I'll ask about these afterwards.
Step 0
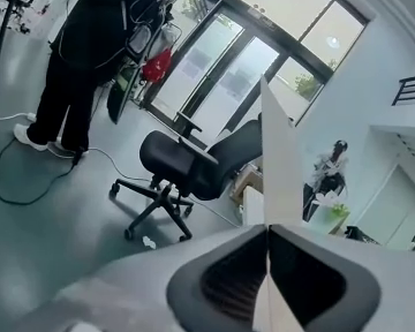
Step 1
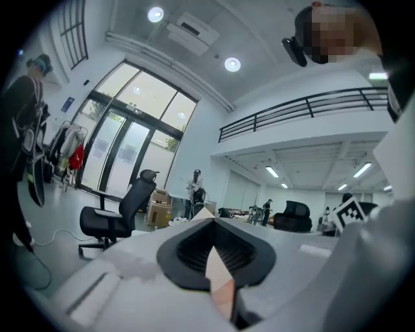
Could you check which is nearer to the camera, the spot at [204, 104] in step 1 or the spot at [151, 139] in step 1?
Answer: Looks like the spot at [151, 139] in step 1.
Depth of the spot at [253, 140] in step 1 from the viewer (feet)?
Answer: The spot at [253, 140] in step 1 sits about 7.5 ft away.
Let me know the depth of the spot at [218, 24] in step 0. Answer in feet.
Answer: Maybe 8.4 ft.
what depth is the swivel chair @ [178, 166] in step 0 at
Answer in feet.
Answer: Looks like 3.4 ft.
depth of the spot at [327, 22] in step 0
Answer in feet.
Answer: The camera is 6.7 ft from the spot at [327, 22] in step 0.
